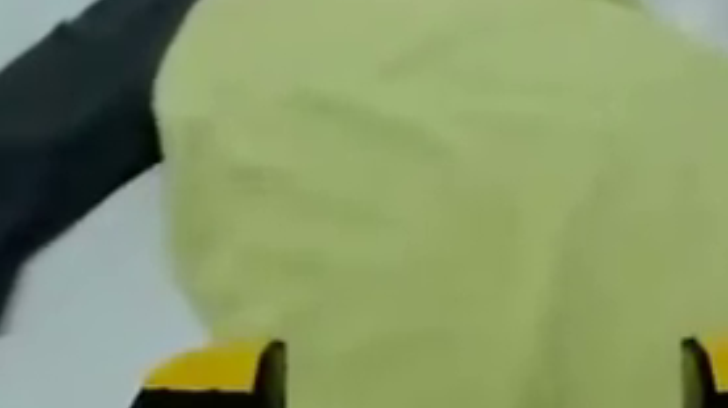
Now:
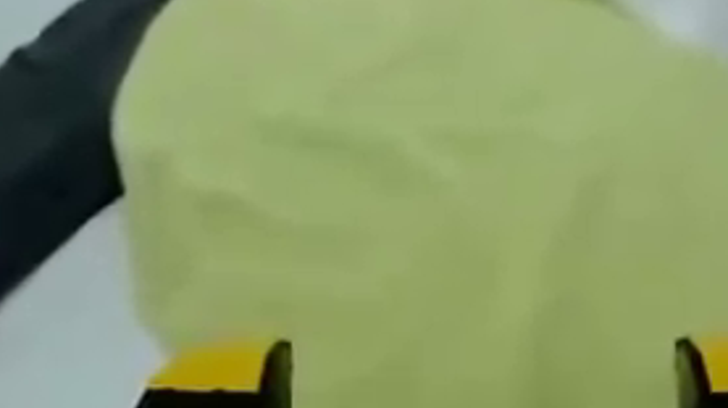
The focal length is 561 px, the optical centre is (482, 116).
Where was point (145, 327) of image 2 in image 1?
[177, 286]
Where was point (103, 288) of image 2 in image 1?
[137, 245]
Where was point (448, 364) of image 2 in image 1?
[460, 334]
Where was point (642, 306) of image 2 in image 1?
[651, 292]
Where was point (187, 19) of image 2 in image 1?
[229, 3]
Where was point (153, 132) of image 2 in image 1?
[193, 105]
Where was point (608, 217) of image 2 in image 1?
[624, 208]
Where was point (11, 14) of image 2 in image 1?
out of view
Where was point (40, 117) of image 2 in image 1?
[85, 85]
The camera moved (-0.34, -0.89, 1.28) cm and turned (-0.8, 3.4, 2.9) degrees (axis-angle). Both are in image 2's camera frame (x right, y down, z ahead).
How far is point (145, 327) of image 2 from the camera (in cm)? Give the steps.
Same point in image 1: (177, 286)
Lens distortion: too large to triangulate
Depth by eye ~ 16.7 cm
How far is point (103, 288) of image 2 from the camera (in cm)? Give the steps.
Same point in image 1: (137, 245)
Lens distortion: too large to triangulate
Depth by eye ~ 17.3 cm
